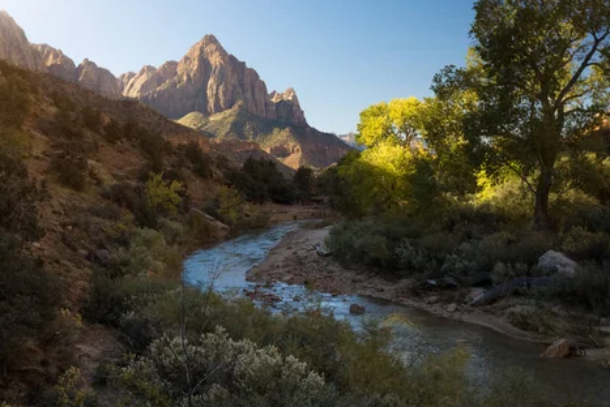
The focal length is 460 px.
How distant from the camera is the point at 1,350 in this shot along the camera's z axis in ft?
19.2

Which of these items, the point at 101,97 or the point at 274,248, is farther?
the point at 101,97

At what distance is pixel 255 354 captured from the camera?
665 centimetres

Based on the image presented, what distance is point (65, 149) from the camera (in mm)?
24464

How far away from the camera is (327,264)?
23175 mm

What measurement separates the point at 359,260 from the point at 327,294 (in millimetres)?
4857

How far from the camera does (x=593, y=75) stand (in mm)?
17588

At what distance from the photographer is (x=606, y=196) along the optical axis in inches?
839

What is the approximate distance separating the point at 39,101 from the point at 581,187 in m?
32.9

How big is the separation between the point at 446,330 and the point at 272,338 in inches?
258

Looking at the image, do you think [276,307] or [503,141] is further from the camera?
[503,141]

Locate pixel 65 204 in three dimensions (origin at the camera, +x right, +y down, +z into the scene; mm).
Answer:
(-10091, 35, 18824)

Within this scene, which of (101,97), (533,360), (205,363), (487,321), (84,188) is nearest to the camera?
(205,363)

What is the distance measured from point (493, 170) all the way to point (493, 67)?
403 centimetres

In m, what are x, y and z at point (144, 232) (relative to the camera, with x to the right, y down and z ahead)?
(-7.04, 1.29, 19.62)

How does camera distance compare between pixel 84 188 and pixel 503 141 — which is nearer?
pixel 503 141

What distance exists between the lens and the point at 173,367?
6202 mm

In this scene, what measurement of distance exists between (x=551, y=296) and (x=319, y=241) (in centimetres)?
1674

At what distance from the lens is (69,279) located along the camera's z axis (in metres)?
11.6

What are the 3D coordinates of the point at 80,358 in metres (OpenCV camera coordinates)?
(-3.89, 2.68, 7.66)

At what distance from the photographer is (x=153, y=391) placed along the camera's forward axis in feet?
15.8

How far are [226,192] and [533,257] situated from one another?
26.8 meters

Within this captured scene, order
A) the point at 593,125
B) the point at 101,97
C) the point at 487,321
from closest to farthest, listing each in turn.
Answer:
the point at 487,321, the point at 593,125, the point at 101,97
